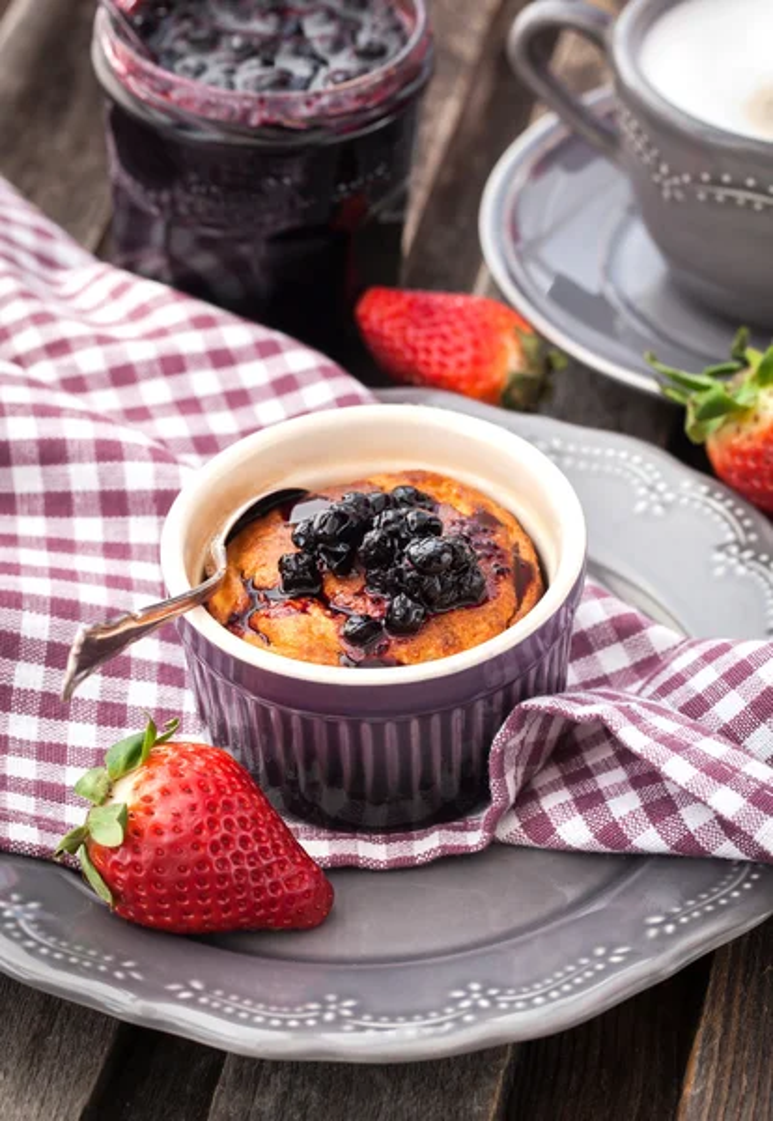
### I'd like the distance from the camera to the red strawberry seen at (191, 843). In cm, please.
About 50.8 centimetres.

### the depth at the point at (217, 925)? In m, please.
About 0.514 metres.

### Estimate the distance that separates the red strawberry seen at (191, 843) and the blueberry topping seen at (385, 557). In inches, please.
About 3.0 inches.

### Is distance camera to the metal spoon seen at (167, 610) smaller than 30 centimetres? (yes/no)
No.

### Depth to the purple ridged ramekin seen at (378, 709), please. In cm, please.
About 52.3 centimetres.

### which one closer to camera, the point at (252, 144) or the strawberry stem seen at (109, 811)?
The strawberry stem seen at (109, 811).

